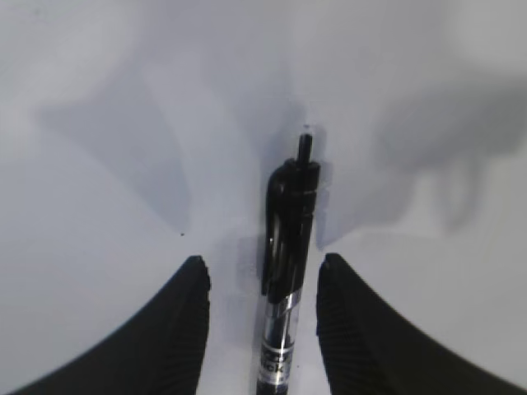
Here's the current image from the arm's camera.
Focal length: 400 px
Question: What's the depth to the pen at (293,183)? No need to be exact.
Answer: Around 12 cm

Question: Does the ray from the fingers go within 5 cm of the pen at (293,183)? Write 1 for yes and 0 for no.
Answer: 1

